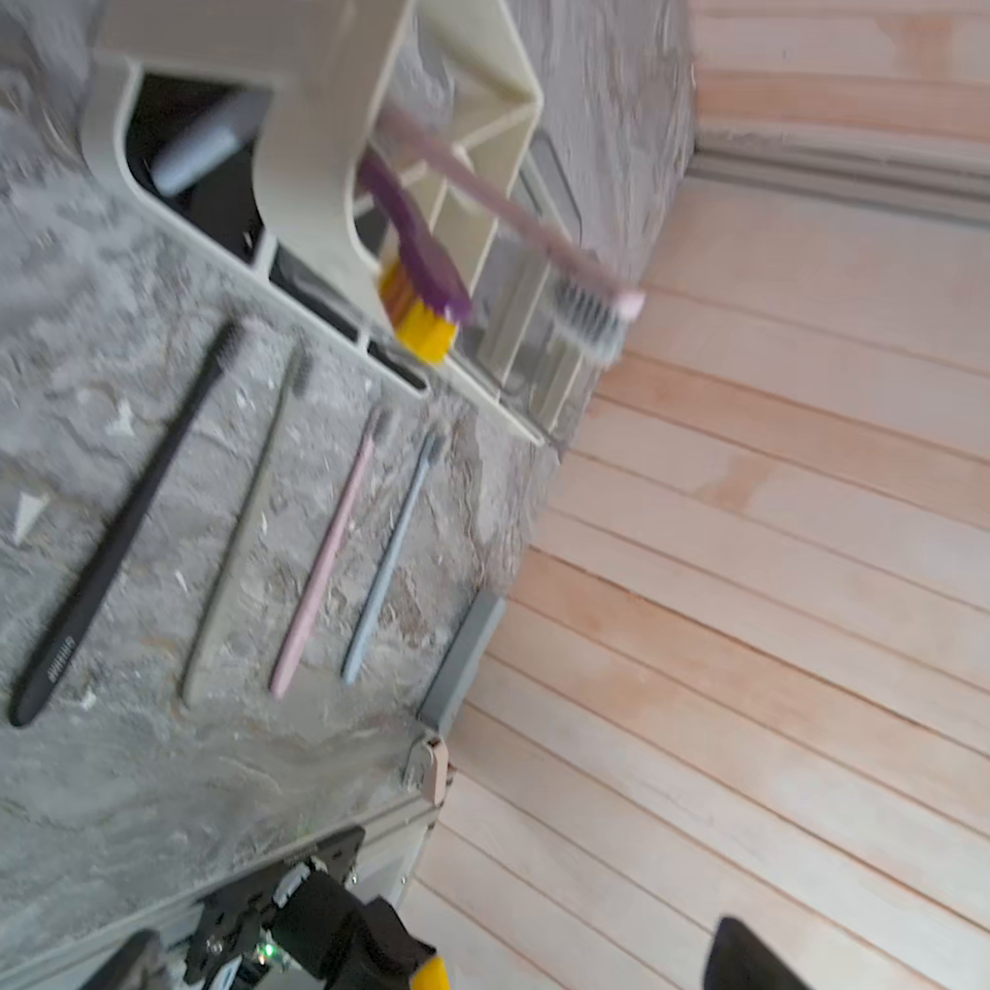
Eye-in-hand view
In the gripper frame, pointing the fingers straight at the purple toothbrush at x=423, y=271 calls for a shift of 0.1 in to the left and 3.2 in up.
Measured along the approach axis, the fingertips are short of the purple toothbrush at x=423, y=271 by 3.3 in.
